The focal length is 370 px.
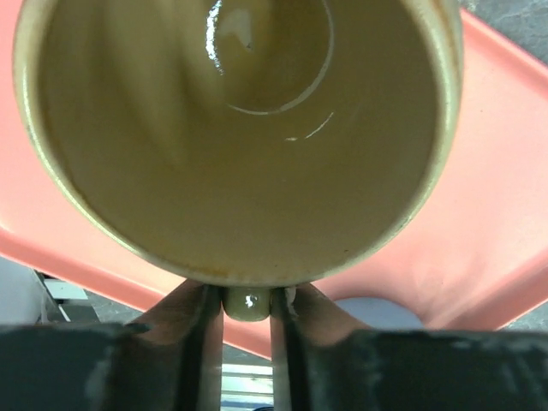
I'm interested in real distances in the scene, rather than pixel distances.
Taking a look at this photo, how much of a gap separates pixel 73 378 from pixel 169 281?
20.9cm

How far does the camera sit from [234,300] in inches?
3.58

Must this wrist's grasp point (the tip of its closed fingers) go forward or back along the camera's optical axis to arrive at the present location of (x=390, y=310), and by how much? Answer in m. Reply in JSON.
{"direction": "forward", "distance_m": 0.073}

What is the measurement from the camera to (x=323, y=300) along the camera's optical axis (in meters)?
0.090

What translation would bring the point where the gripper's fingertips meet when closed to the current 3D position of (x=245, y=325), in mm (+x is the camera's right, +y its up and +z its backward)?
(-10, -65, -110)

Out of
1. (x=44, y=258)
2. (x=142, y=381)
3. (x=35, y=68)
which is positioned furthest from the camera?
(x=44, y=258)

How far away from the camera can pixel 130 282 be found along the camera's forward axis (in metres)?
0.231

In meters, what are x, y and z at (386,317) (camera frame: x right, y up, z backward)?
(0.065, -0.065, -0.217)

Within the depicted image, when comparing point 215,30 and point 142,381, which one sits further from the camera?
point 215,30

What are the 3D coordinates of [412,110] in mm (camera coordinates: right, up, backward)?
(29, 20, -79)

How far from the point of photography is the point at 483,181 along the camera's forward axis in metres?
0.178

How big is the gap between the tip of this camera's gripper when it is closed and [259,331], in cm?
13.3

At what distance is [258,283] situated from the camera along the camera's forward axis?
0.290ft

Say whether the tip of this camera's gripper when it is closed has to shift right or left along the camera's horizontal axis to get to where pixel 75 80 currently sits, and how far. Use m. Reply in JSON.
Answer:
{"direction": "left", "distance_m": 0.030}

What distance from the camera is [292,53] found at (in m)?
0.124

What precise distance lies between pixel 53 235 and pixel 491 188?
0.777 ft

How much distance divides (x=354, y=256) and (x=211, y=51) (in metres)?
0.088

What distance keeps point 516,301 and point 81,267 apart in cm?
25.7

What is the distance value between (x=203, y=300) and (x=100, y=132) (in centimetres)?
4.7

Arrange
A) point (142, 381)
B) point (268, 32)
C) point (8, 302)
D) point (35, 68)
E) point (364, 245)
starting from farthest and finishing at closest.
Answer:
point (8, 302), point (268, 32), point (364, 245), point (35, 68), point (142, 381)

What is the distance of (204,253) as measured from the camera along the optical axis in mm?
90

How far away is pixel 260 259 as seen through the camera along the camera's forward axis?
92 mm

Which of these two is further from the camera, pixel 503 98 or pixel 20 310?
pixel 20 310

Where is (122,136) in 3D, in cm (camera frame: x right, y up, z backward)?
(-3.8, 1.7, -9.1)

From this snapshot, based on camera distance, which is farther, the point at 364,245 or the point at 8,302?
the point at 8,302

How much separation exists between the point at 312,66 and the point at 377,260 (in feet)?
0.411

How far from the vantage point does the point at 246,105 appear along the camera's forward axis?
0.132 m
